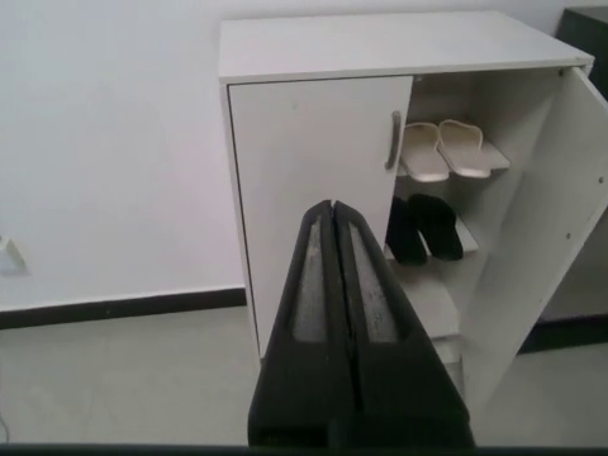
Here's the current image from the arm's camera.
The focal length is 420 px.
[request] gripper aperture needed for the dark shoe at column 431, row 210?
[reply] 7.7 centimeters
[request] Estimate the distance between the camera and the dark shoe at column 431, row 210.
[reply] 86.1 centimeters
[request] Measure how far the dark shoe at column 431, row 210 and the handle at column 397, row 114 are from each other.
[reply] 39.2 centimeters
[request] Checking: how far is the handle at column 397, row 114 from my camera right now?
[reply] 51.5 centimeters
